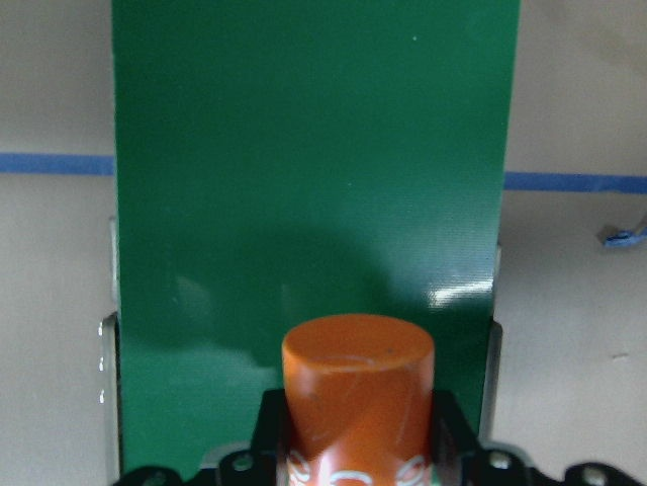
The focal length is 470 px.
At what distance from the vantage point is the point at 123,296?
6.97 inches

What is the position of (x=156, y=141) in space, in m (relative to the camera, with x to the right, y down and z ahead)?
(-0.062, -0.037, 0.170)

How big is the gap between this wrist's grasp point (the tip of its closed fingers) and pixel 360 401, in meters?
0.035

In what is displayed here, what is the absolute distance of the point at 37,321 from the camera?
248mm

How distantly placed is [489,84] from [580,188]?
0.406 feet

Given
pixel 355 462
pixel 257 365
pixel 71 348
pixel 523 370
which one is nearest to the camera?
pixel 355 462

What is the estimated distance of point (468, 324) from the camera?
0.191 metres

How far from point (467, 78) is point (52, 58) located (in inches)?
7.82

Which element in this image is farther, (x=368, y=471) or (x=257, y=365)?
(x=257, y=365)

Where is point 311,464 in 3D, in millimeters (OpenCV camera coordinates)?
(-5, 64, 135)

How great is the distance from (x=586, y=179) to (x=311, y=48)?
183mm

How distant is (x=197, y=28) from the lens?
0.543 feet

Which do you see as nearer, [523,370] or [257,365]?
[257,365]

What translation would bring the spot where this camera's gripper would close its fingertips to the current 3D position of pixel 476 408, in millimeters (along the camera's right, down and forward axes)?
(51, 11, 36)

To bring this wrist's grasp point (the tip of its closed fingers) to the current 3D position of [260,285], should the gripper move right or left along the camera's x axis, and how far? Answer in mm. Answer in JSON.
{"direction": "left", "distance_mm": 38}

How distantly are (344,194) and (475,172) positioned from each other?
0.052 m

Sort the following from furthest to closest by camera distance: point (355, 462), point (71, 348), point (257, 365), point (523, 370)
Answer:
1. point (523, 370)
2. point (71, 348)
3. point (257, 365)
4. point (355, 462)

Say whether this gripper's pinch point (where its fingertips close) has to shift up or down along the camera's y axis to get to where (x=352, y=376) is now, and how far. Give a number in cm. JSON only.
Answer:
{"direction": "up", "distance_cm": 2.2}

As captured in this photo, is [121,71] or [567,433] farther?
[567,433]

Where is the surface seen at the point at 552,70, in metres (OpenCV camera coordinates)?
(0.122, -0.094, 0.254)

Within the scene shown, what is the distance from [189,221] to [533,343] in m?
0.213

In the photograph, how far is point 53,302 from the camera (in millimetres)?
248

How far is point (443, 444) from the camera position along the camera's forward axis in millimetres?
135

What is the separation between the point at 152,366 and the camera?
0.599 feet

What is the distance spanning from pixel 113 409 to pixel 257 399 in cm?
5.6

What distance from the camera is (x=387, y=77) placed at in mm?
174

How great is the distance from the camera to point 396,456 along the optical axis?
0.439 feet
